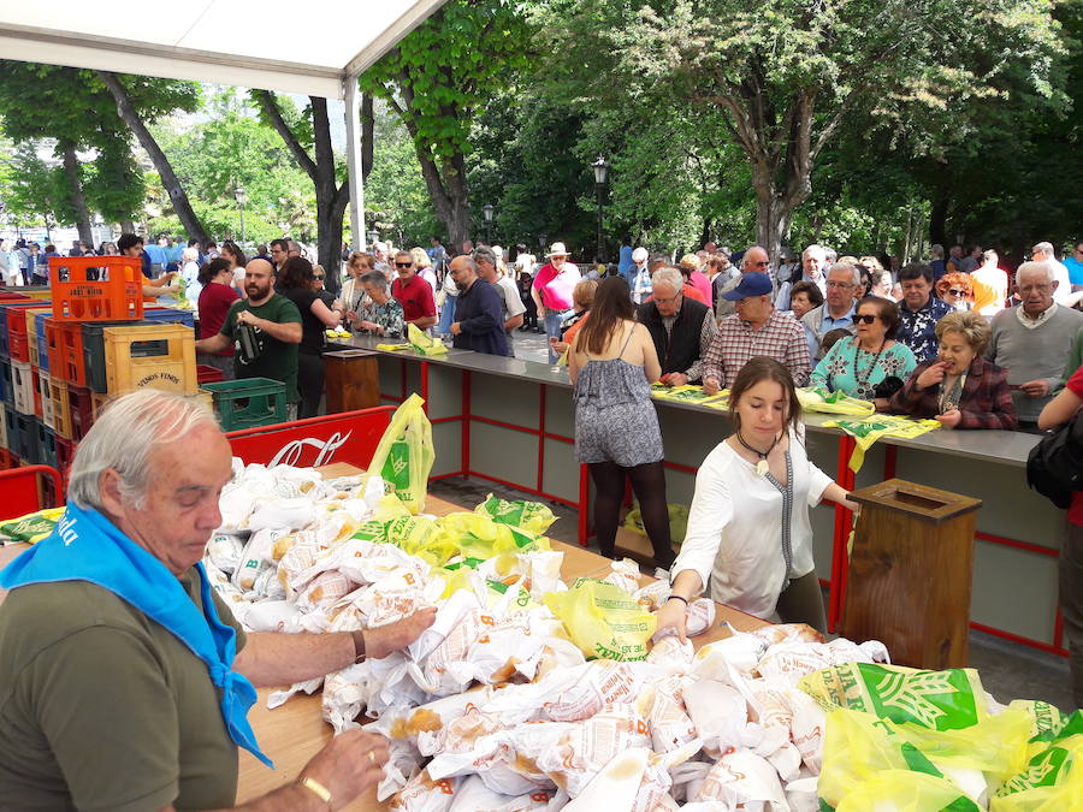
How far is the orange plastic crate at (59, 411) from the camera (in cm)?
517.2
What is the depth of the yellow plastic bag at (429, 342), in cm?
767.2
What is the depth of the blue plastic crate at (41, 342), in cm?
538.3
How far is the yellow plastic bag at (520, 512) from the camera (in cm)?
322.1
